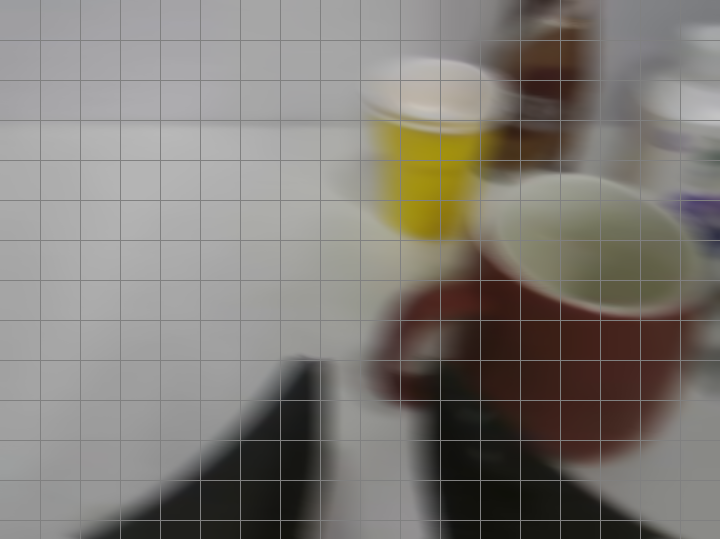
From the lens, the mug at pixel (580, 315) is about 17.8 cm away.
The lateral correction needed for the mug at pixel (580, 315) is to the right.
